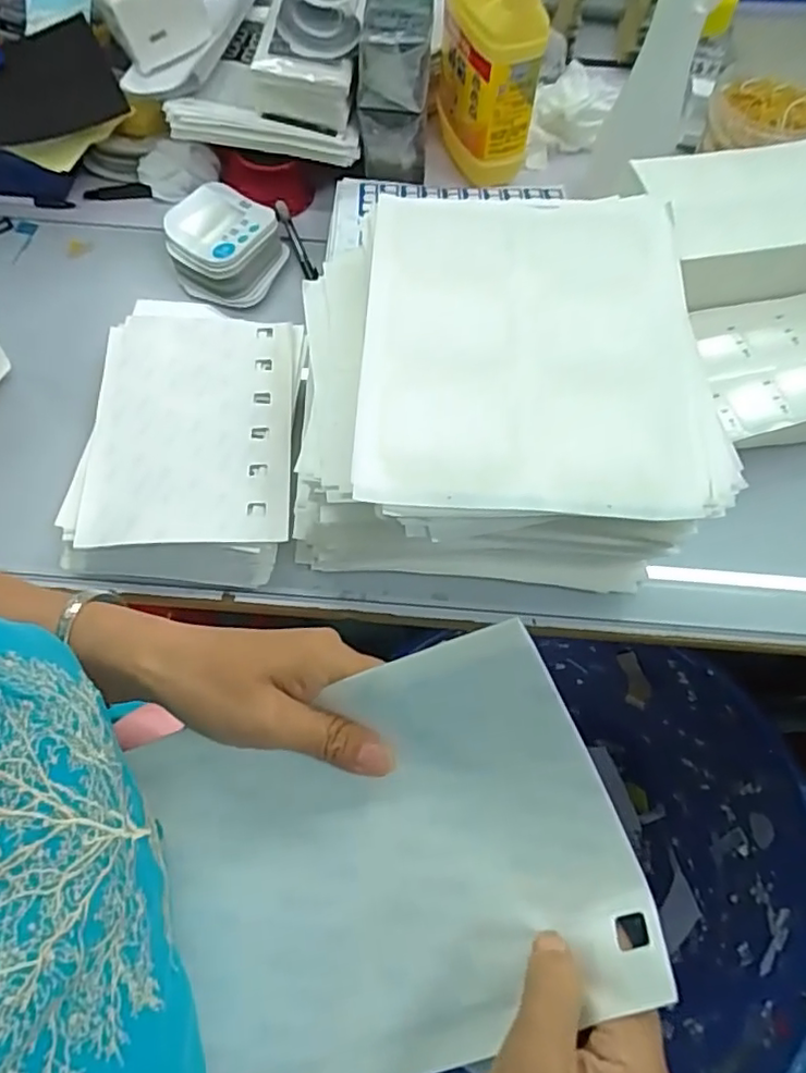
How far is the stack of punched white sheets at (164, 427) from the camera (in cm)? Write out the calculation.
Edges: (173, 301), (173, 581)
Real span ≈ 24.7 cm
Span in pixels = 581 − 301 = 280 px
Focal length ≈ 650 px
Distance = focal length × real span ÷ span in pixels = 650 × 24.7 ÷ 280 = 57.3 cm
